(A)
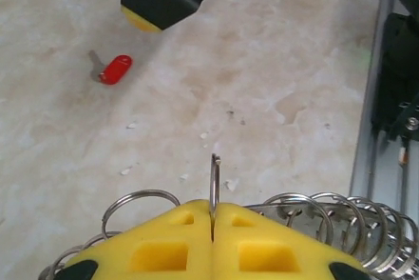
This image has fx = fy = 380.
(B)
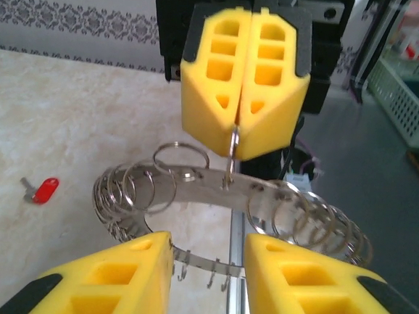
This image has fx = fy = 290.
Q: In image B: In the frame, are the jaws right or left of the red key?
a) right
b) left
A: a)
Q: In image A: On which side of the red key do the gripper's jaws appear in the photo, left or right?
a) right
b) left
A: a)
